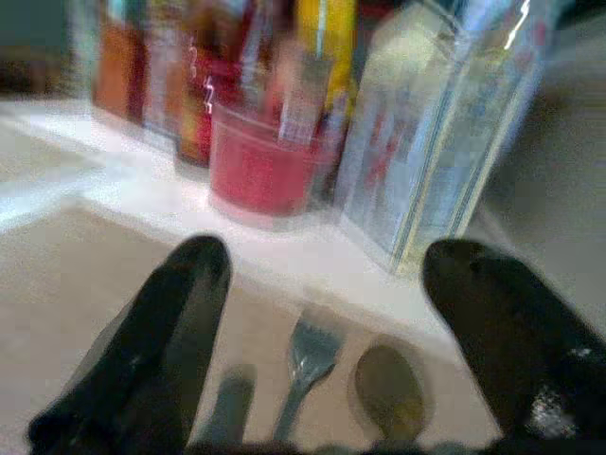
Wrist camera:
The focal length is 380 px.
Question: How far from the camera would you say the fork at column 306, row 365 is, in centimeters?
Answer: ~18.5 centimetres

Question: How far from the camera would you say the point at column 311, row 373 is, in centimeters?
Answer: ~18.1 centimetres

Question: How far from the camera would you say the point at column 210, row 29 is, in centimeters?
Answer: ~42.3 centimetres

